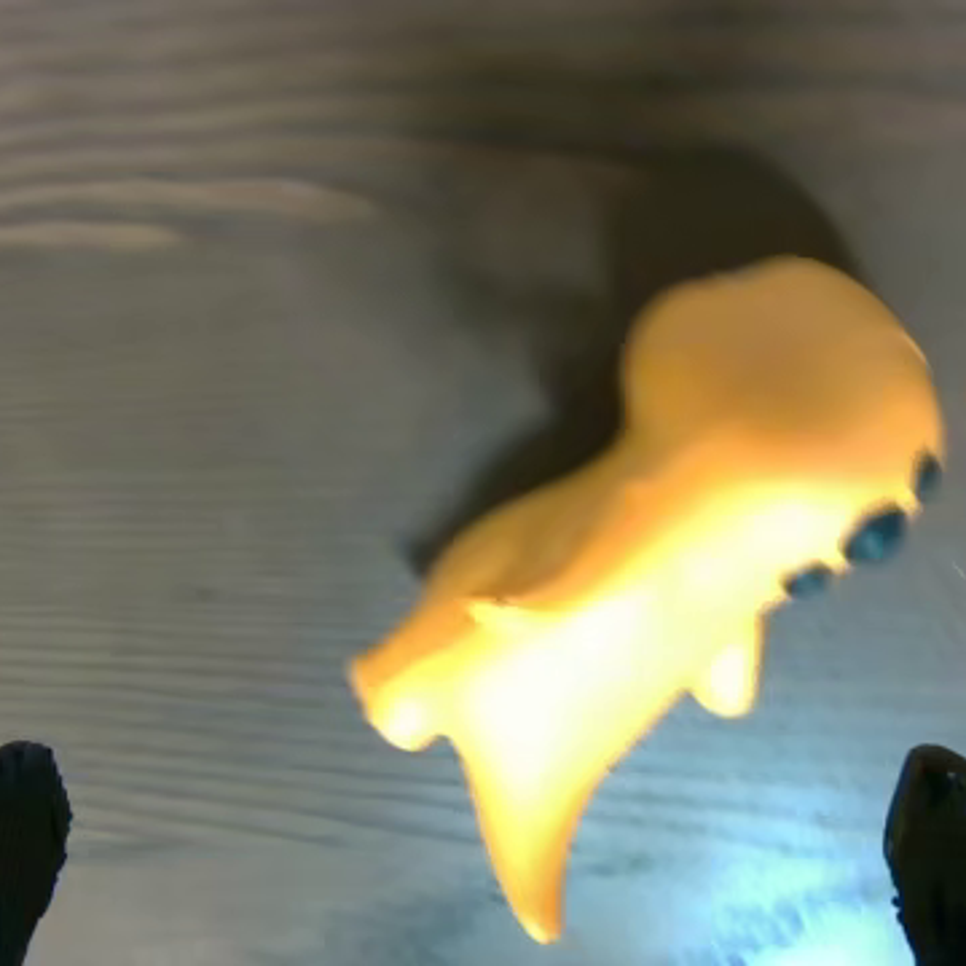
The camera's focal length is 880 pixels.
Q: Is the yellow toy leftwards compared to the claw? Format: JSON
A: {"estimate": false}
